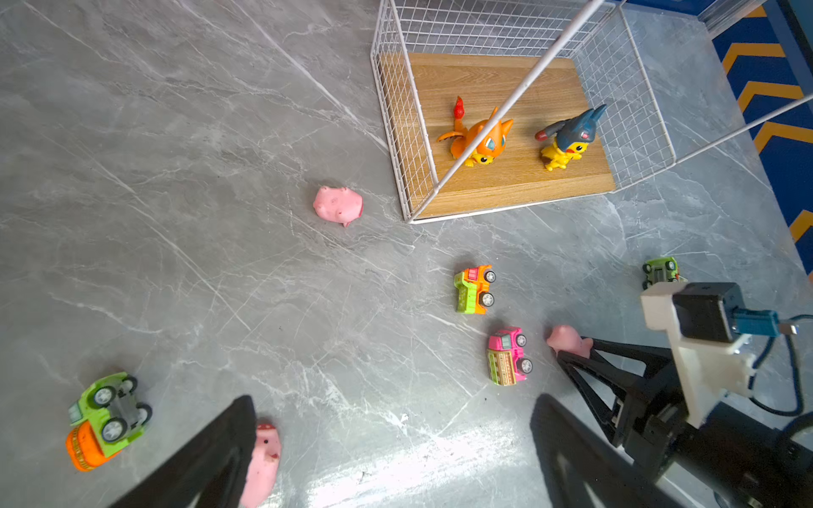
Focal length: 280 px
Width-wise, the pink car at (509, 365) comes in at 3.4cm.
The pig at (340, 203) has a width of 4.4cm.
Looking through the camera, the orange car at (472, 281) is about 28.3cm away.
